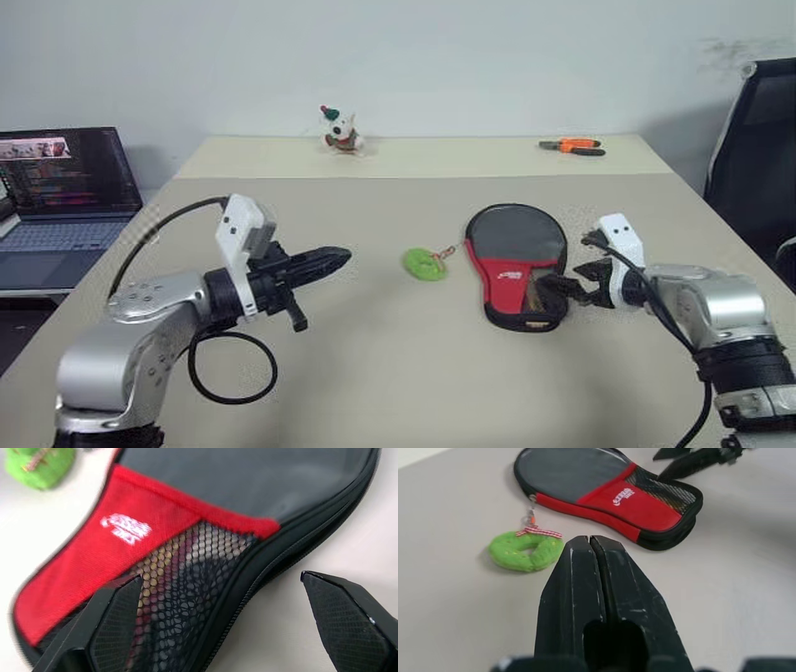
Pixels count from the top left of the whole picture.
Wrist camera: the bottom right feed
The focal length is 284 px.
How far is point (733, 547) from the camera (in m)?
0.326
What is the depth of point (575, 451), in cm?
45.6
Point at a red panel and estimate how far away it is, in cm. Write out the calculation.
Pixel: (623, 497)
Endpoints: (599, 492), (677, 521)
Span in pixels = sqrt((677 - 599)^2 + (521 - 492)^2) = 83 px
Physical span: about 10.0 cm
Depth = focal length * physical span / span in pixels = 284 * 10.0 / 83 = 34.2 cm
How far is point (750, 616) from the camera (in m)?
0.258
